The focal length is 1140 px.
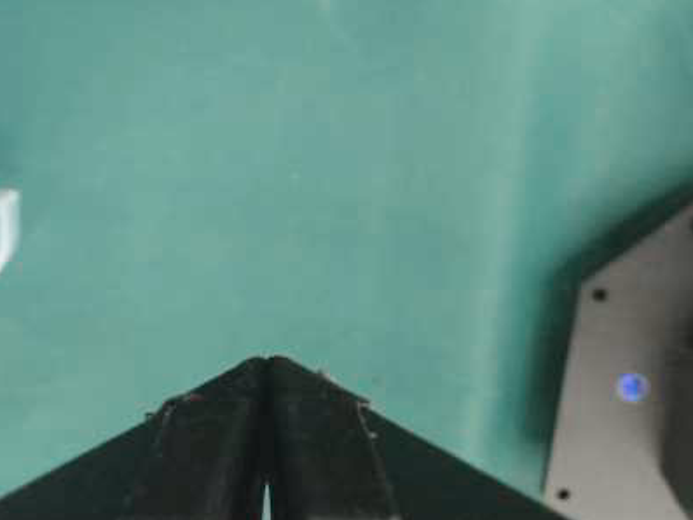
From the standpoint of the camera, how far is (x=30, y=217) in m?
0.409

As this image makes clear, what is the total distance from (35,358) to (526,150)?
0.652ft

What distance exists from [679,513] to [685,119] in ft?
0.464

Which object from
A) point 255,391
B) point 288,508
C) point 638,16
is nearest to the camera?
point 288,508

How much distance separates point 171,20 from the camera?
385mm

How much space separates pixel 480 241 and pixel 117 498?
12.53 inches

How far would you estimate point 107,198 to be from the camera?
0.407m

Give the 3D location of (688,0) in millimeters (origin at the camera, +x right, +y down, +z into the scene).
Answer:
(109, -83, 379)

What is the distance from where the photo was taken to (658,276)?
38.6 cm

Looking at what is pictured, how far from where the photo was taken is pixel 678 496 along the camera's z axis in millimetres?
410

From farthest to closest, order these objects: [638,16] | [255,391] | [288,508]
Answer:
[638,16], [255,391], [288,508]

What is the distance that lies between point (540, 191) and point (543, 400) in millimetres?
82

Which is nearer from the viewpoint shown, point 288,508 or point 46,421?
point 288,508

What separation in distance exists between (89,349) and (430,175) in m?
0.145

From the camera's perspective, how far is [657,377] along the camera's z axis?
0.399 m

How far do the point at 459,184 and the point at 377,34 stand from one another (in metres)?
0.059

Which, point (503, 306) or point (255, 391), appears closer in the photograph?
point (255, 391)

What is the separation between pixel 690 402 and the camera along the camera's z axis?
40.4cm

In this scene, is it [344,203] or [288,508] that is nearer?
[288,508]

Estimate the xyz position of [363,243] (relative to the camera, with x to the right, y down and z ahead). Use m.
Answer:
(0.006, -0.006, 0.411)

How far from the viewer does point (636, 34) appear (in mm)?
382

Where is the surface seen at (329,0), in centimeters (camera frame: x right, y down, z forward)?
(-0.6, -8.5, 38.2)

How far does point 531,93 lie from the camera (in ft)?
1.280
